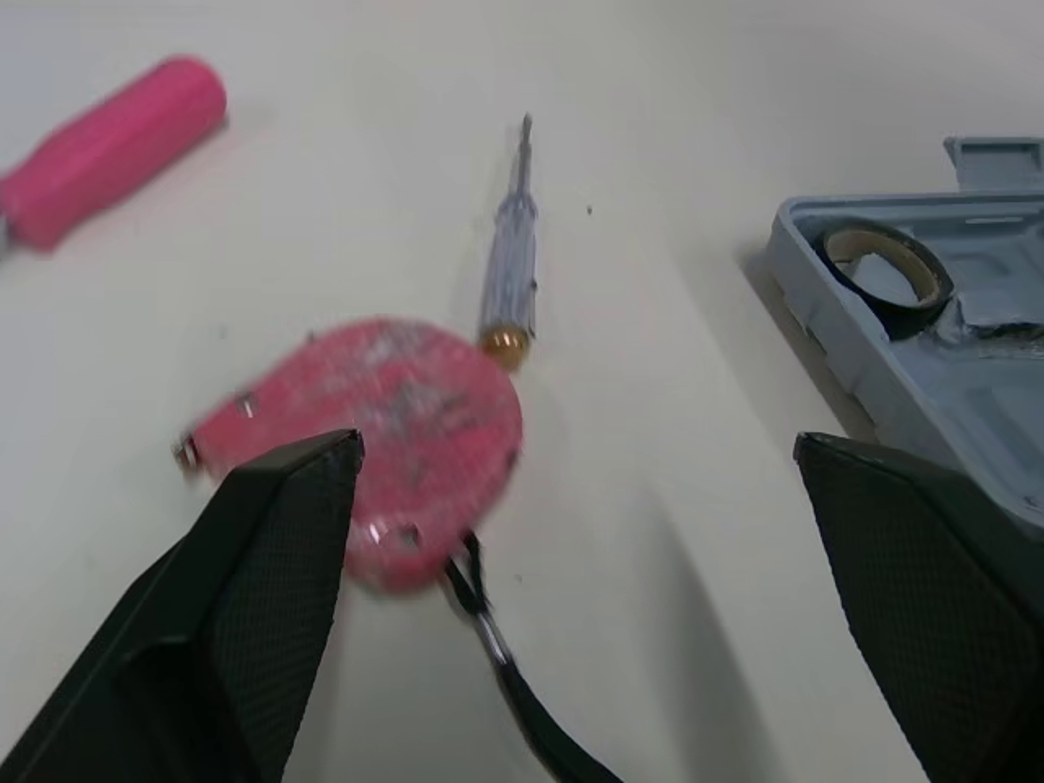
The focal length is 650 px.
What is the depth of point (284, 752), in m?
0.070
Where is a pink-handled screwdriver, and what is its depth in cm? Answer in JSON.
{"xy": [110, 150], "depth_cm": 17.9}
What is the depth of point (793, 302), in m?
0.187
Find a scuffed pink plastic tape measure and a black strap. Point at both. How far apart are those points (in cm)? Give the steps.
Scuffed pink plastic tape measure: at (436, 415), depth ≈ 13.2 cm
Black strap: at (563, 757), depth ≈ 10.9 cm
Difference in the image plane ≈ 6.3 cm
Depth difference = 13.2 - 10.9 = 2.3 cm
Distance = √(difference in the image plane² + depth difference²) = √(6.3² + 2.3²) = 6.7 cm
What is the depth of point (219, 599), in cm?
6.0
